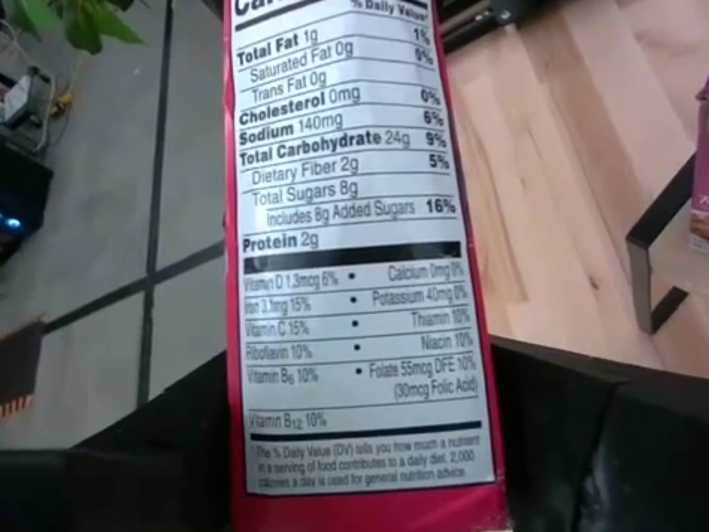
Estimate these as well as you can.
[INFO] greater camera distance (the spot at pixel (505, 59), the spot at pixel (197, 464)): The spot at pixel (505, 59).
[INFO] shallower of the spot at pixel (241, 172) and the spot at pixel (517, 325): The spot at pixel (241, 172).
[INFO] measured depth of the spot at pixel (409, 100): 3.0 inches.
